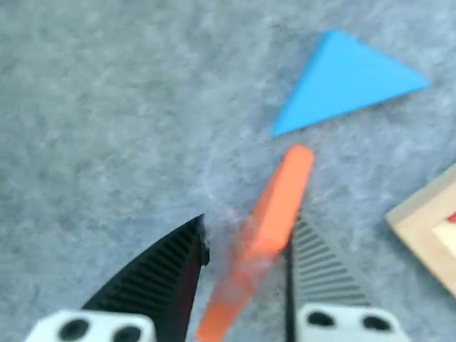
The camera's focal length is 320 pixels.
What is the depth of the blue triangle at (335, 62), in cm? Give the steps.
True size ~ 2.2 cm
Edge pixels: (326, 33), (352, 111)
Size in pixels = sqrt((352 - 326)**2 + (111 - 33)**2) = 82 px
Distance = focal length * true size / size in pixels = 320 * 2.2 / 82 = 8.6 cm
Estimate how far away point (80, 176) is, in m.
0.116
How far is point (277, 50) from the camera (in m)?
0.097
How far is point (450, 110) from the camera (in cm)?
10.1
